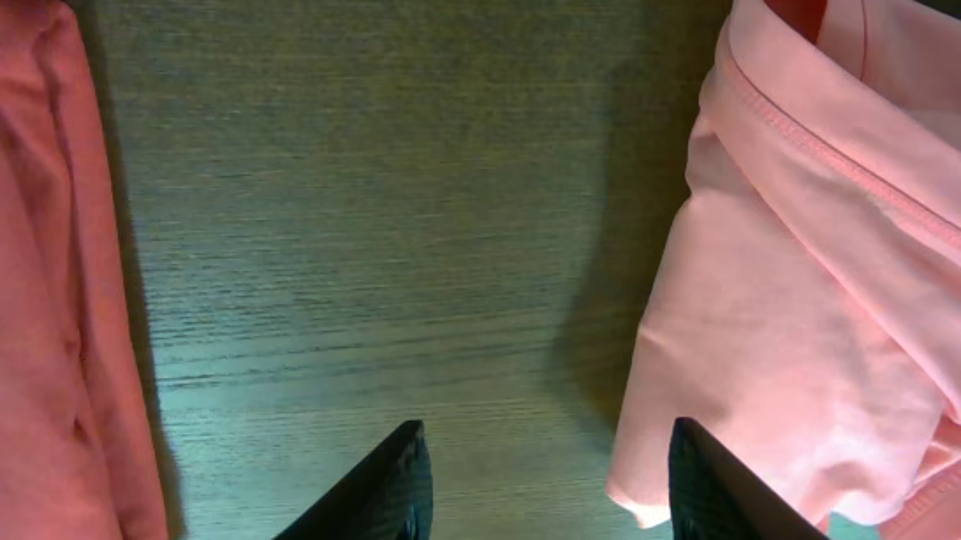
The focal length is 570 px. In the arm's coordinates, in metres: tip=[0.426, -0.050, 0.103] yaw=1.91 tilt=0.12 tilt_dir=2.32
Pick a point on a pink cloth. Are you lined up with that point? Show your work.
Pink cloth: at (879, 328)
Going straight down, the gripper lands at: (515, 217)
Gap right in the picture ~ 0.109 m
Gap up in the picture ~ -0.022 m
Picture right, in the arm's axes = (cos(yaw), sin(yaw)) = (cos(1.91), sin(1.91)) = (-0.333, 0.943)
Picture up, in the arm's axes = (-sin(yaw), cos(yaw)) = (-0.943, -0.333)
Move = gap right * picture right + gap up * picture up = 0.109 * (-0.333, 0.943) + (-0.022) * (-0.943, -0.333) = (-0.016, 0.110) m
New position = tip + move = (0.426, -0.050) + (-0.016, 0.110) = (0.410, 0.060) m
Distance to move = sqrt((-0.016)**2 + 0.110**2) = 0.111 m
Lined up (within 0.02 m)? 0.111 >= 0.02, so no
